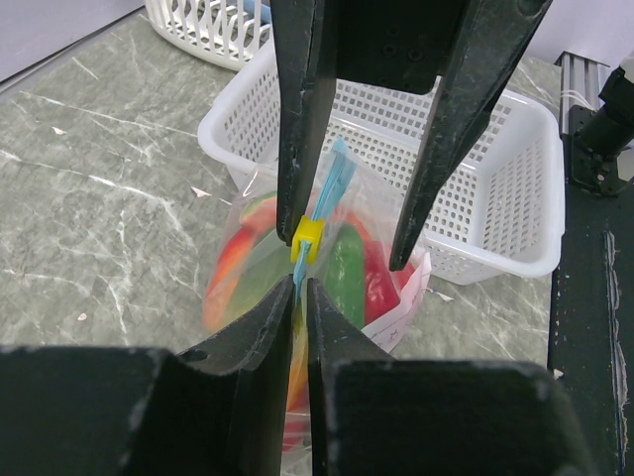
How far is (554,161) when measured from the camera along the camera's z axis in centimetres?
40.7

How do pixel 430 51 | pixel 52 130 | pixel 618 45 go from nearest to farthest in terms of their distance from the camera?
pixel 430 51 < pixel 52 130 < pixel 618 45

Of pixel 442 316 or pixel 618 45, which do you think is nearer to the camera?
pixel 442 316

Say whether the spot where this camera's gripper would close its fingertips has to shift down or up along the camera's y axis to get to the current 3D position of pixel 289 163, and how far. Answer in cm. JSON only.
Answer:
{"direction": "up", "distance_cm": 4.1}

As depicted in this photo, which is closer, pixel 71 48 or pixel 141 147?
pixel 141 147

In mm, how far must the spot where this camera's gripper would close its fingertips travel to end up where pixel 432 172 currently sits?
67

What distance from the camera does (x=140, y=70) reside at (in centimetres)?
55.1

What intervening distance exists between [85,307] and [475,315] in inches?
15.29

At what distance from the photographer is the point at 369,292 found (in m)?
0.25

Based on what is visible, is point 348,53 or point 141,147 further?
point 141,147

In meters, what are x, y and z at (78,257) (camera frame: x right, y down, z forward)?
(-0.236, 0.017, 0.383)

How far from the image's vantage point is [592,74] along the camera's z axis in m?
0.74

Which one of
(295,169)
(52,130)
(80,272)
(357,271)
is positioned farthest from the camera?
(52,130)

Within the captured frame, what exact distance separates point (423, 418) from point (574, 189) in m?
0.63

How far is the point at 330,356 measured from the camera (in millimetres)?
78

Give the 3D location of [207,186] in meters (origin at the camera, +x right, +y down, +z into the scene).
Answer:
(-0.127, -0.063, 0.454)

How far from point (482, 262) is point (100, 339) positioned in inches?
13.35

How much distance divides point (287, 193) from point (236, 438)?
7.6cm

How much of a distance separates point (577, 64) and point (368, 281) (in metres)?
0.79

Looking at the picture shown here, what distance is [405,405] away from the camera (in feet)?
0.10

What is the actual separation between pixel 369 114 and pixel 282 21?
1.481 ft

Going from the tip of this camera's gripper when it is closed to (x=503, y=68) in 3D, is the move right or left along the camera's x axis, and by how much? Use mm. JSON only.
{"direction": "right", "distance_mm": 54}

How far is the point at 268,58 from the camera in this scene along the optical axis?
0.44m

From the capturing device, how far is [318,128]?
12.9 centimetres

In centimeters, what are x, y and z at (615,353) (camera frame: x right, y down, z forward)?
(31.7, 11.9, 40.5)

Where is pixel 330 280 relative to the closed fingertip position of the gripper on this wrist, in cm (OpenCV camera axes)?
(1.5, 0.6, 8.0)

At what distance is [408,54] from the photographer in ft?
0.47
